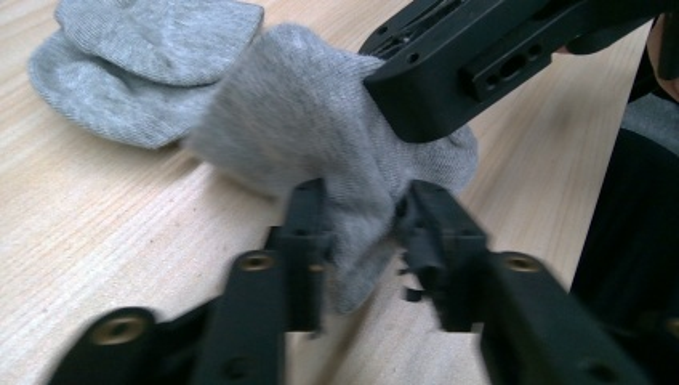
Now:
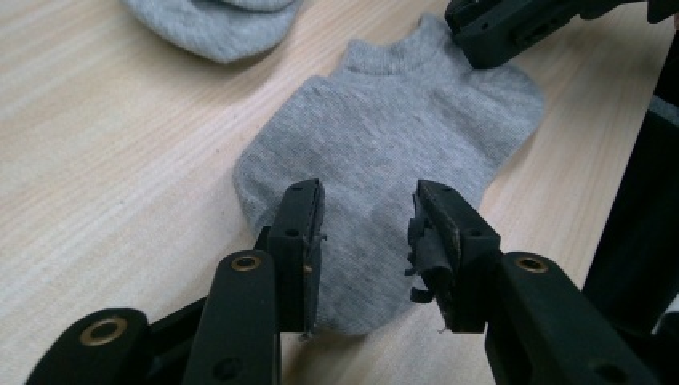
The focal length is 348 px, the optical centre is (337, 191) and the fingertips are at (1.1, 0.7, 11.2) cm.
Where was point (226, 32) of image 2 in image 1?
[155, 118]
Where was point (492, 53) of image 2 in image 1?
[434, 111]
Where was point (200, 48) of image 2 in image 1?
[126, 139]
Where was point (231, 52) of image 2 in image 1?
[160, 138]
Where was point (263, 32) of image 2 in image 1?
[199, 108]
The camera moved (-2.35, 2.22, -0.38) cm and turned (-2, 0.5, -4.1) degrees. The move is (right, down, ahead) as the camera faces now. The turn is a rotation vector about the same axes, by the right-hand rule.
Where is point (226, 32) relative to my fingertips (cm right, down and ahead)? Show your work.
Same point in image 1: (155, 118)
Lens distortion: small
With the camera's turn undone = (155, 118) rotated by (2, -0.5, 4.1) degrees = (156, 92)
Shift in x = 156 - 226 = -70 px
Pixels from centre = 156 - 337 = -181 px
Depth = (focal length * move right - pixels from centre * move ahead) / shift = (348 * (-2.35) - (-181) * (-0.38)) / (-70) = (-817.8 - 68.78) / (-70) = -886.58 / (-70) = 12.7 cm
Right of the camera = (x - centre x) * depth / focal length = (226 - 337) * 12.7 / 348 = -4.1 cm
Down from the camera = (y - centre y) * depth / focal length = (32 - 191) * 12.7 / 348 = -5.8 cm
From the fingertips = (right, down, depth) - fingertips = (-4.1, -5.8, 12.7) - (1.1, 0.7, 11.2) = (-5.2, -6.5, 1.5) cm
Would the fingertips close on that exact spot? no
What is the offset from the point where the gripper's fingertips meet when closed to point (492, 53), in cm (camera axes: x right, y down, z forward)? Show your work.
Same point in image 1: (434, 111)
Lens distortion: small
With the camera's turn undone = (434, 111) rotated by (2, -0.5, 4.1) degrees = (437, 105)
Shift in x = 437 - 492 = -55 px
Pixels from centre = 437 - 337 = 100 px
Depth = (focal length * move right - pixels from centre * move ahead) / shift = (348 * (-2.35) - 100 * (-0.38)) / (-55) = (-817.8 - (-38)) / (-55) = -779.8 / (-55) = 14.2 cm
Right of the camera = (x - centre x) * depth / focal length = (492 - 337) * 14.2 / 348 = 6.3 cm
Down from the camera = (y - centre y) * depth / focal length = (53 - 191) * 14.2 / 348 = -5.6 cm
From the fingertips = (right, down, depth) - fingertips = (6.3, -5.6, 14.2) - (1.1, 0.7, 11.2) = (5.2, -6.3, 3.0) cm
Would the fingertips close on that exact spot? no
